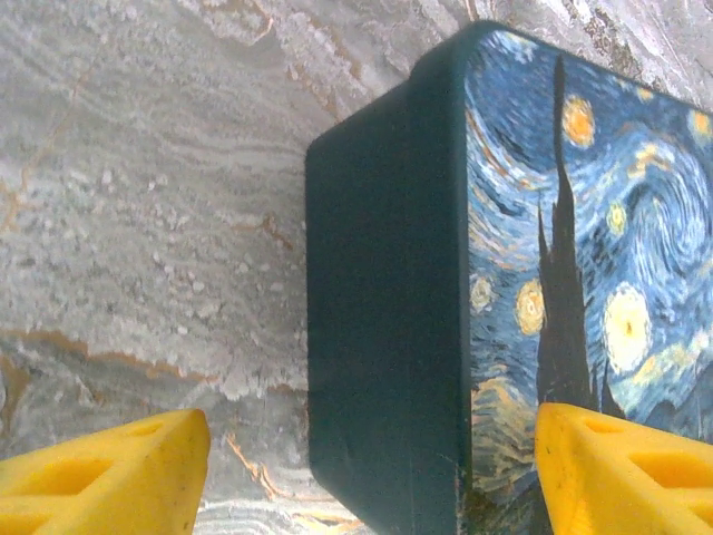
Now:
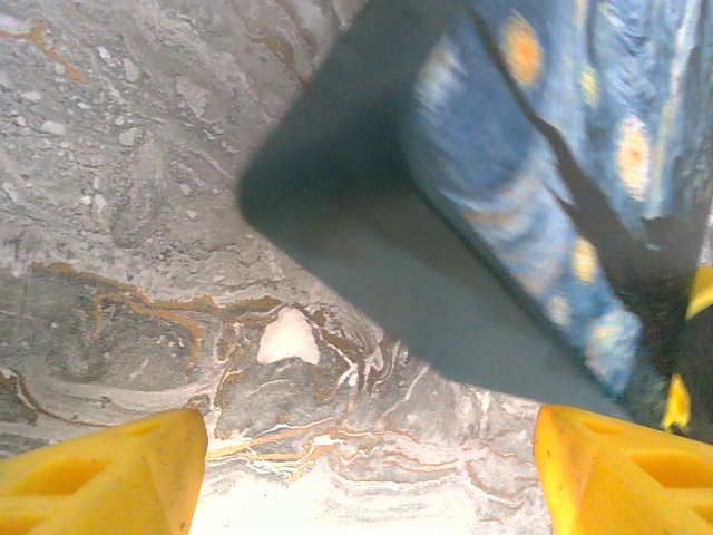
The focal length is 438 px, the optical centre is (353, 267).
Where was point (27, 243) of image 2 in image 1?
[262, 372]
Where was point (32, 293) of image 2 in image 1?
[266, 407]
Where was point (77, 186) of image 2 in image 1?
[289, 326]
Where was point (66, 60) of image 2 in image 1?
[281, 236]
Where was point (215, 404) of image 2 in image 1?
hidden
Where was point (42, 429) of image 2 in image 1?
[274, 504]
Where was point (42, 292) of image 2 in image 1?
[272, 406]
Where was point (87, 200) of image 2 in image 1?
[296, 334]
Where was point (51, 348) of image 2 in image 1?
[278, 445]
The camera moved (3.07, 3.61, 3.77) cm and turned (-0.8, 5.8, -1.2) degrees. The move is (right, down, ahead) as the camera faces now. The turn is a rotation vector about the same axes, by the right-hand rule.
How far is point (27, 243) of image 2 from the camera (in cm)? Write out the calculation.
Match in image 1: (262, 372)
Lens distortion: small
With the camera's turn undone = (262, 372) rotated by (0.8, -5.8, 1.2) degrees = (213, 366)
Disparity in x = 213 - 27 = 186 px
Pixels from centre = 213 - 353 = -140 px
Depth = (focal length * move right - pixels from centre * move ahead) / disparity = (438 * 3.07 - (-140) * 3.77) / 186 = (1344.66 - (-527.8)) / 186 = 1872.46 / 186 = 10.1 cm
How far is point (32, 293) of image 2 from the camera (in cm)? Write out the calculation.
Match in image 1: (266, 407)
Lens distortion: small
With the camera's turn undone = (266, 407) rotated by (0.8, -5.8, 1.2) degrees = (216, 401)
Disparity in x = 216 - 32 = 184 px
Pixels from centre = 216 - 353 = -137 px
Depth = (focal length * move right - pixels from centre * move ahead) / disparity = (438 * 3.07 - (-137) * 3.77) / 184 = (1344.66 - (-516.49)) / 184 = 1861.15 / 184 = 10.1 cm
